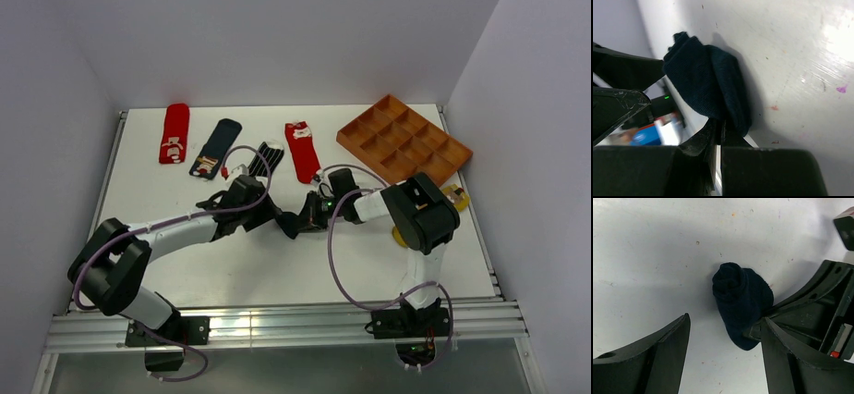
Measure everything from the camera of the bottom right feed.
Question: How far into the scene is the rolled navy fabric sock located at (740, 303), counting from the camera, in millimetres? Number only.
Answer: 175

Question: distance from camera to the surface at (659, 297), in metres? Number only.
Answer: 0.173

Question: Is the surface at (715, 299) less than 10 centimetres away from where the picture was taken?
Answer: No.

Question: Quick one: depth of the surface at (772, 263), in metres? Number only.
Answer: 0.225

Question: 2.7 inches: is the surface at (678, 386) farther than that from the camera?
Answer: Yes.

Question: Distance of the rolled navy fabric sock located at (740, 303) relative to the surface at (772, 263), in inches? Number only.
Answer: 3.0

